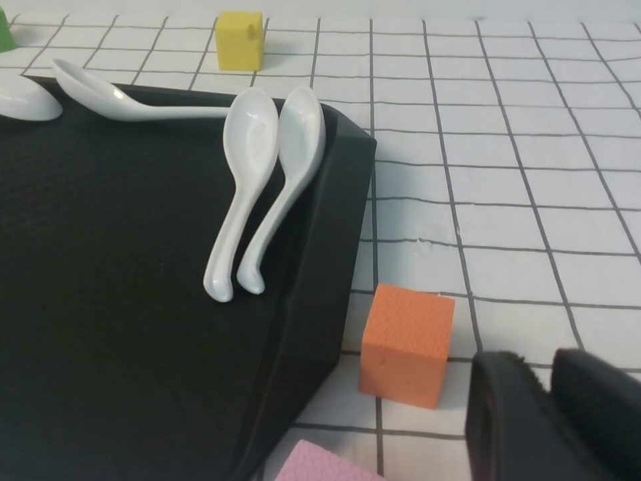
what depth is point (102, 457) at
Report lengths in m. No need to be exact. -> 0.25
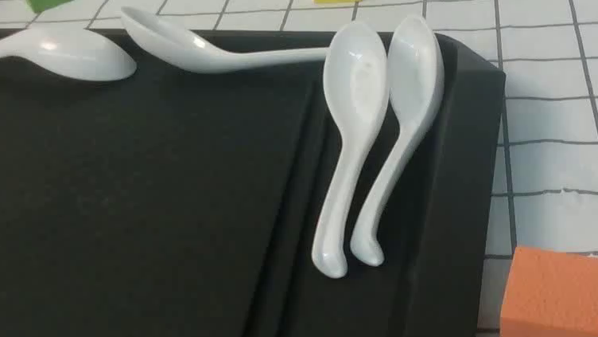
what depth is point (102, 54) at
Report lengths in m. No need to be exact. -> 0.47
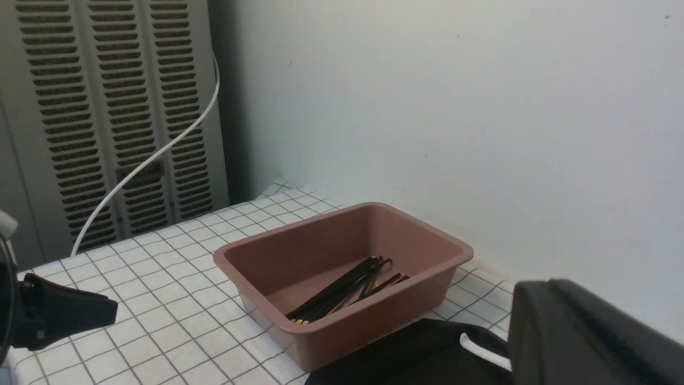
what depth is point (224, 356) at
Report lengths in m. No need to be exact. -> 0.63
